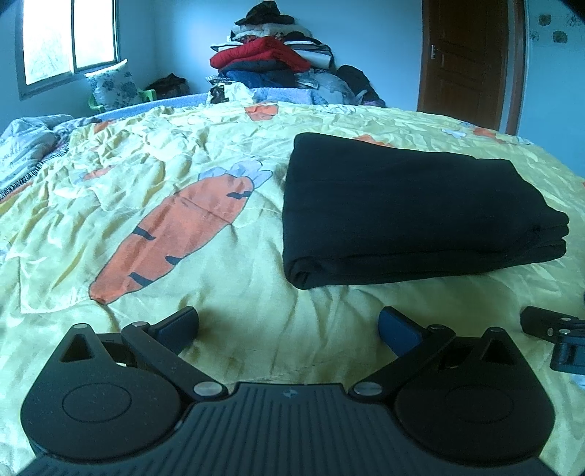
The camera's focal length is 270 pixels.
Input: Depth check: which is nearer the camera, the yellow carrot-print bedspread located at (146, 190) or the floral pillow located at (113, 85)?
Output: The yellow carrot-print bedspread.
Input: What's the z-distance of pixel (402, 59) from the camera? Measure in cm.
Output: 178.1 cm.
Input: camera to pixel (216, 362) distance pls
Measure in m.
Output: 0.122 m.
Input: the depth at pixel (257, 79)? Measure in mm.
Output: 1501 mm.
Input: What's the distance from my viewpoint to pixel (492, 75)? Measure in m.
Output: 1.550 m.
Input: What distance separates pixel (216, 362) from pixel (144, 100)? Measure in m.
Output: 2.328 m.
